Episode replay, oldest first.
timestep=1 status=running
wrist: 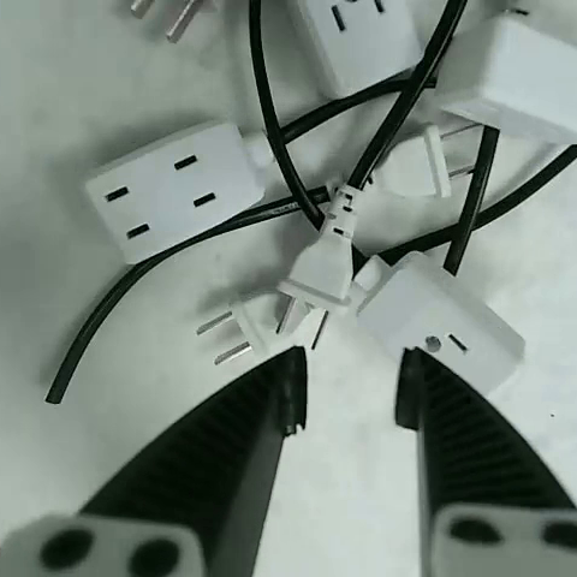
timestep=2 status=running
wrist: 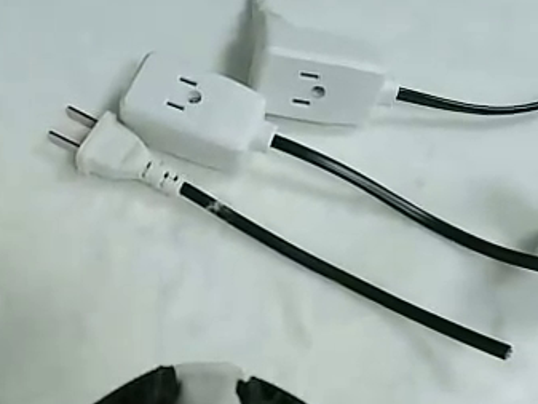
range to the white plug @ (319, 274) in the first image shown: 174 mm
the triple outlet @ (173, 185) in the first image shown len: 48 mm
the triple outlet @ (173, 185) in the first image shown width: 30 mm
